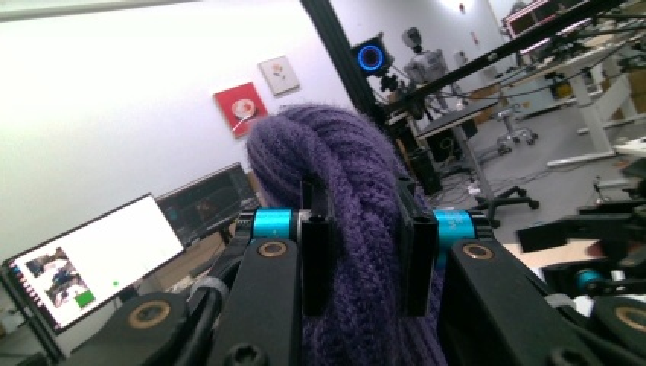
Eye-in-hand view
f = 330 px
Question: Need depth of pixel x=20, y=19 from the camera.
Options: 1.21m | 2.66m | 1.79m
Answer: 2.66m

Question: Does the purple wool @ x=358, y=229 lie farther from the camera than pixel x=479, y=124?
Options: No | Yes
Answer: No

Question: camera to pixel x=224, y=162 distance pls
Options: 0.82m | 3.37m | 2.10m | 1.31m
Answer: 3.37m

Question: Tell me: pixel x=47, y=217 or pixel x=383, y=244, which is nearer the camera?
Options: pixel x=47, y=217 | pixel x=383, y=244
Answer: pixel x=383, y=244

